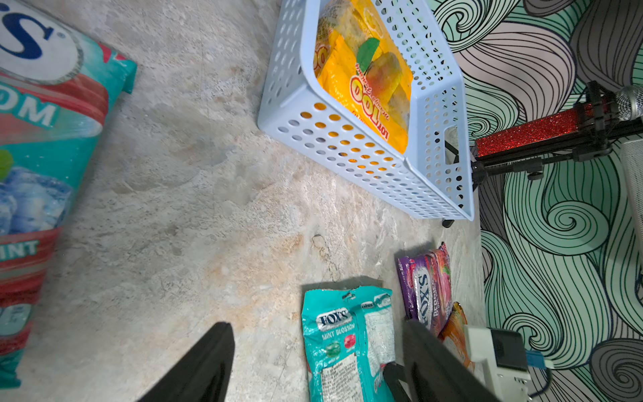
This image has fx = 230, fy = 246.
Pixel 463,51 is 0.07 m above the table.
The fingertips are 0.10 m off the table.
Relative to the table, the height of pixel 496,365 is 0.11 m.
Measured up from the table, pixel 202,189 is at 0.00 m.
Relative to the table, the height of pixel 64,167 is 0.02 m.
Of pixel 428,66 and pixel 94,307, pixel 94,307 is lower.
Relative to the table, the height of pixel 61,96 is 0.02 m.
